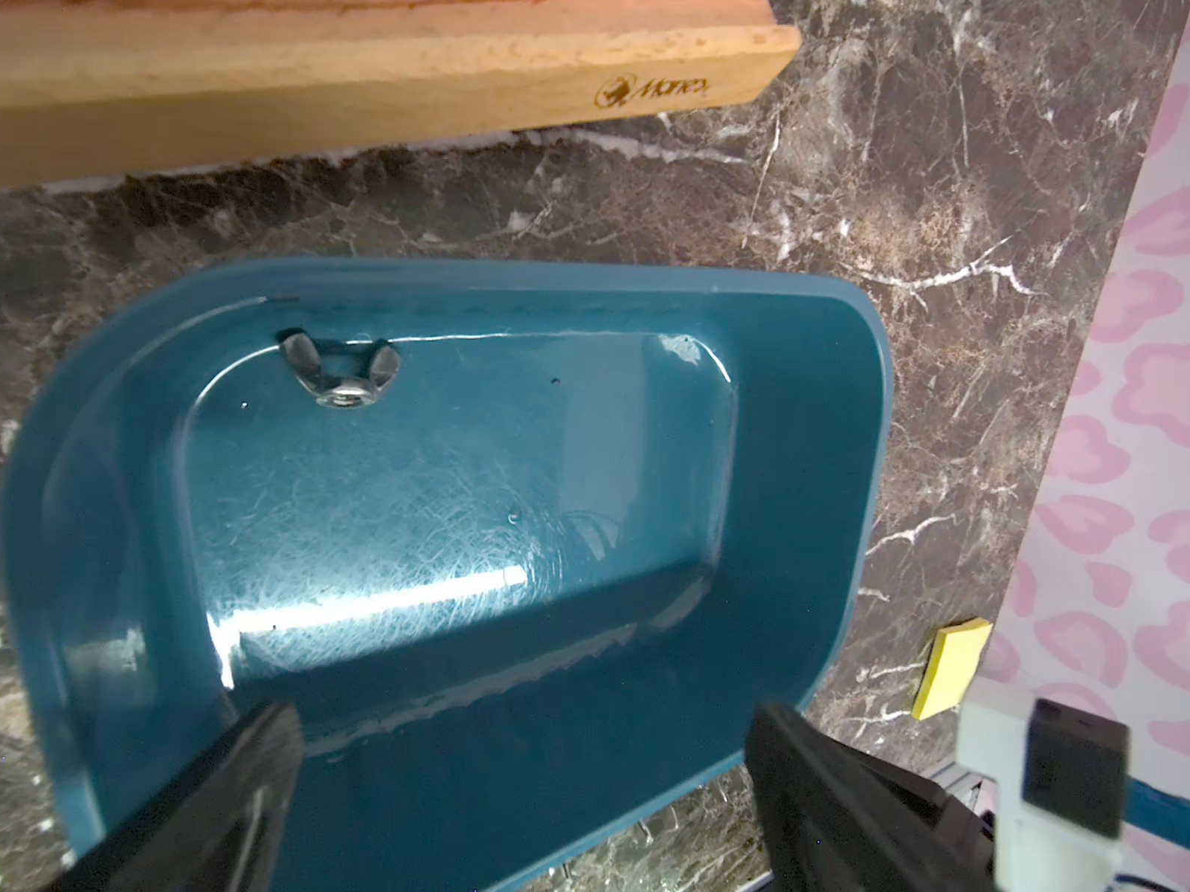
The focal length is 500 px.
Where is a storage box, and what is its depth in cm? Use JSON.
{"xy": [790, 463], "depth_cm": 21.5}
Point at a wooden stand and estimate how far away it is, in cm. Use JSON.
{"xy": [288, 85], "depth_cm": 8.6}
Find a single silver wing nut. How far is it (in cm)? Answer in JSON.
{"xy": [343, 398], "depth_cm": 14.9}
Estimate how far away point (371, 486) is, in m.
0.17
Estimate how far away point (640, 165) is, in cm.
18.9
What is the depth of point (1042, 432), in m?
0.42
